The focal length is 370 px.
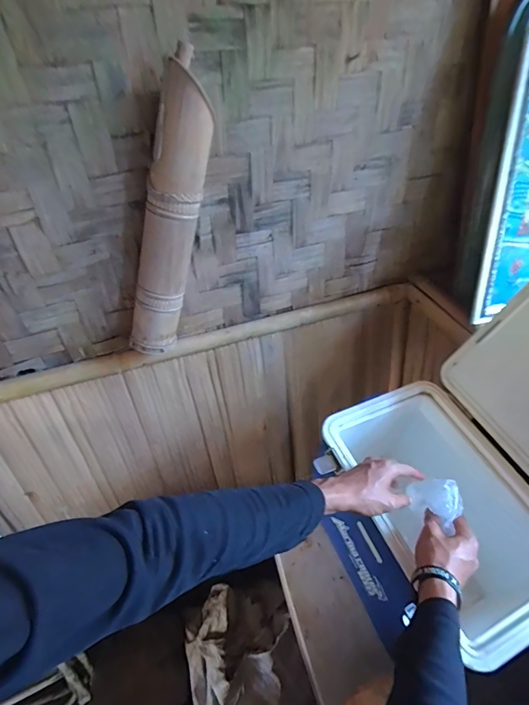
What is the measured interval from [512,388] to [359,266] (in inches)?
14.62

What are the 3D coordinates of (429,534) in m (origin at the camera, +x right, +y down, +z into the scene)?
(0.212, 0.234, 0.477)

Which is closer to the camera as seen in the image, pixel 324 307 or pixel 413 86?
pixel 413 86

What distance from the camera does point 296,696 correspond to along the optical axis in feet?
3.152

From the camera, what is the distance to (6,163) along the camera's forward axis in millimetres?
496

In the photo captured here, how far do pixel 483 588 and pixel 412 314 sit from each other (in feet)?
1.841

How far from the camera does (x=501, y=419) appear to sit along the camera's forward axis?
0.615 meters

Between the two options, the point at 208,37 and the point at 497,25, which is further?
the point at 497,25

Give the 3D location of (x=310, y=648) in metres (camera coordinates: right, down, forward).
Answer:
(0.087, 0.556, 0.699)

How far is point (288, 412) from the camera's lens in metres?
0.900

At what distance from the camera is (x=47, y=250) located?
57.4cm

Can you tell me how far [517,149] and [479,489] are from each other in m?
0.614

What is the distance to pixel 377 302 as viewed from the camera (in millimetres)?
848

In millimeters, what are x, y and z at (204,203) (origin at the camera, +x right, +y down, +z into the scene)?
(-99, -247, 615)

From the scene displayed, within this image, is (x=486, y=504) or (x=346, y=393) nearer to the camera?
(x=486, y=504)

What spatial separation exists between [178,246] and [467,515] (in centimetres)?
74.6

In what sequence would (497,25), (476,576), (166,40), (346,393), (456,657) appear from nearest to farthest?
(456,657) < (166,40) < (497,25) < (476,576) < (346,393)

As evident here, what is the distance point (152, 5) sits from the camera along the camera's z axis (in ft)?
1.486

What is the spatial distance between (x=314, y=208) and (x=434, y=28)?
0.317m

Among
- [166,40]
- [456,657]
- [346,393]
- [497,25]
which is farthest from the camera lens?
[346,393]

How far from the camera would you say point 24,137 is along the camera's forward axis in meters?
0.494

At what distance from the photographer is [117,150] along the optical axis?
0.529 m

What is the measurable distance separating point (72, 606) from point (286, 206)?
0.631 metres
